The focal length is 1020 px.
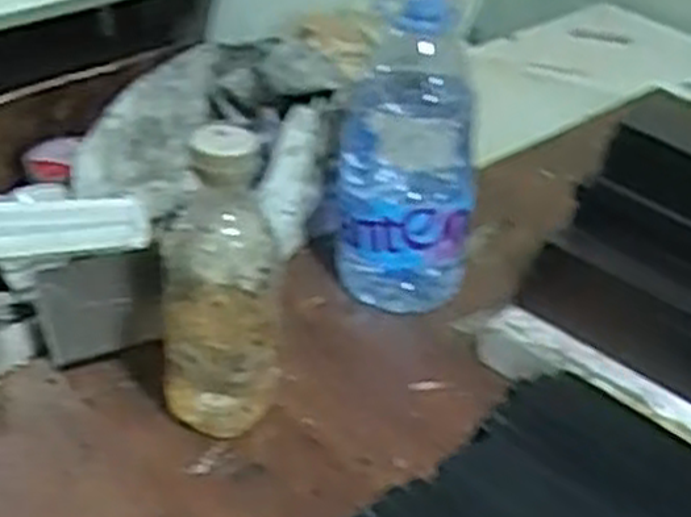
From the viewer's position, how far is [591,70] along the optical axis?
4.019ft

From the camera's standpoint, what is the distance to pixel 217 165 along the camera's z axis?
0.59 metres

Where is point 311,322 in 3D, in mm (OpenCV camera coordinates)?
(-27, 51, 811)

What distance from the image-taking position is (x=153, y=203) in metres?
0.85

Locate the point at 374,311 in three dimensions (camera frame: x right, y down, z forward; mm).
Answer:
(23, 42, 818)

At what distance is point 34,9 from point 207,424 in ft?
2.30

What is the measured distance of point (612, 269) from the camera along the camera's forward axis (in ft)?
2.25

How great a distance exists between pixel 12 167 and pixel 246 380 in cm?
41.8

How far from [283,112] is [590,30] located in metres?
0.57

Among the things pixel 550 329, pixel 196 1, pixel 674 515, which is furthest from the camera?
pixel 196 1

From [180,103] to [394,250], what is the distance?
0.24 metres

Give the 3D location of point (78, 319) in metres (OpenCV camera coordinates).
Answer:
(-0.190, 0.043, 0.740)

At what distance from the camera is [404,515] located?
1.939 ft

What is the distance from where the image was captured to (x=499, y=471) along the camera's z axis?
61.7cm

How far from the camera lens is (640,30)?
1.25 m

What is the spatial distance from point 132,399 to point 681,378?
0.38 m

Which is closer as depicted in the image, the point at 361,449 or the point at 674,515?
the point at 674,515

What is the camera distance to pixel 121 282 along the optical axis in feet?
2.42

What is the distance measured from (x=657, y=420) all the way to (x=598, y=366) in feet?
0.19

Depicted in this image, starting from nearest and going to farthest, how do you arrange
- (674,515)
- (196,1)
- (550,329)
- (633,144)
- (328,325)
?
(674,515)
(633,144)
(550,329)
(328,325)
(196,1)

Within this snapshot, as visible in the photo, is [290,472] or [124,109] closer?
[290,472]

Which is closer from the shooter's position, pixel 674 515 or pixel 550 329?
pixel 674 515

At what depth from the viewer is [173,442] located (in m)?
0.69
